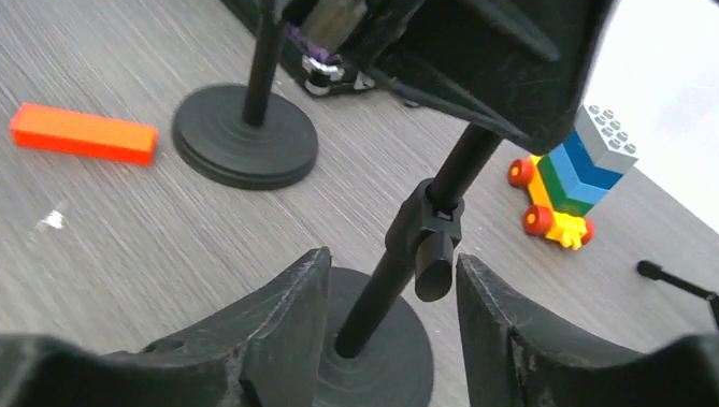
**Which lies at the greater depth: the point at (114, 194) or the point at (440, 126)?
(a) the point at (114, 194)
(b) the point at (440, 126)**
b

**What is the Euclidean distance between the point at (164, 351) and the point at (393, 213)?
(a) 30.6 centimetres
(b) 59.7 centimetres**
a

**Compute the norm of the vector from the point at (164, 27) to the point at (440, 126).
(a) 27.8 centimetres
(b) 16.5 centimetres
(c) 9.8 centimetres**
a

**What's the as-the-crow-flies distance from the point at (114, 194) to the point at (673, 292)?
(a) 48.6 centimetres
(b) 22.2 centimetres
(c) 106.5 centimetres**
a

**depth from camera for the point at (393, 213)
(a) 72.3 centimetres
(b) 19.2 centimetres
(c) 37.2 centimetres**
c

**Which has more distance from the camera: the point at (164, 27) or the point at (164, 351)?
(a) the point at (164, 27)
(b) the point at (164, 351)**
a

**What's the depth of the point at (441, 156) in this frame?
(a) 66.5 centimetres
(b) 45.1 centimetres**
b

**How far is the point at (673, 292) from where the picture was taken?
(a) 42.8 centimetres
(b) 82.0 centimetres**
a

